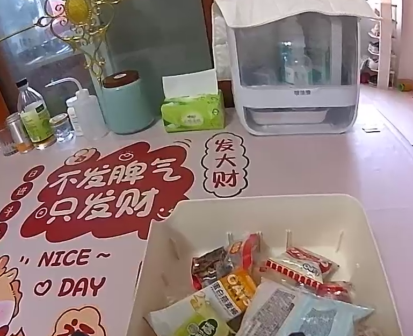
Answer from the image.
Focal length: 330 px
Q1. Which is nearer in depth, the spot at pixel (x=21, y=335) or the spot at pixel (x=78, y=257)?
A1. spot at pixel (x=21, y=335)

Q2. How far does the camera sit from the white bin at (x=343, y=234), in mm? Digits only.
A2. 380

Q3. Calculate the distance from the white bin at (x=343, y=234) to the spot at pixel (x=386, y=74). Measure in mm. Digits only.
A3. 3100

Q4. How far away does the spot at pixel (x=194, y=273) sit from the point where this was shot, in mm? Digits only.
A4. 354

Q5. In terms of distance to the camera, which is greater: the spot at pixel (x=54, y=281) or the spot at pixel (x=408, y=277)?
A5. spot at pixel (x=54, y=281)

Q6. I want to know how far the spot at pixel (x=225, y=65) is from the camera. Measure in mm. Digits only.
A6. 715

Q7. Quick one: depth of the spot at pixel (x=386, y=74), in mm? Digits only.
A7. 2816

